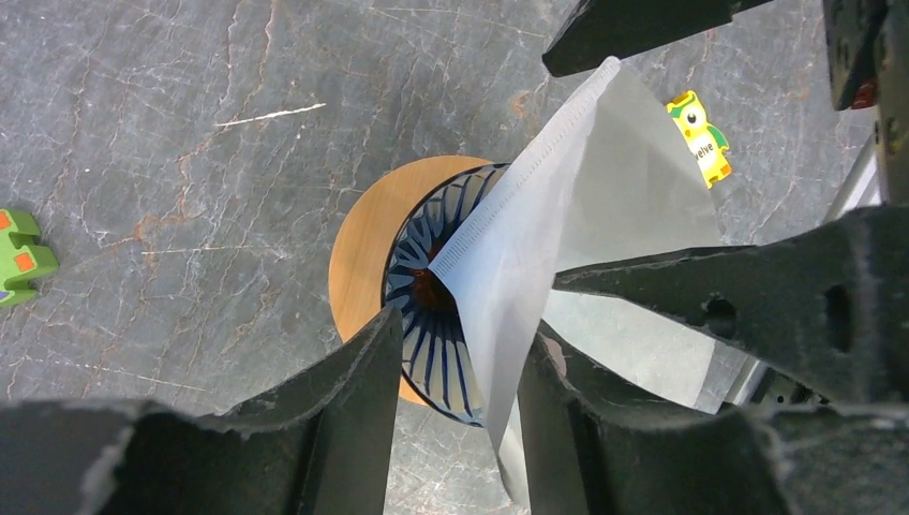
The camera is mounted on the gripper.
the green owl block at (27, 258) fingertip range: 10.0 inches
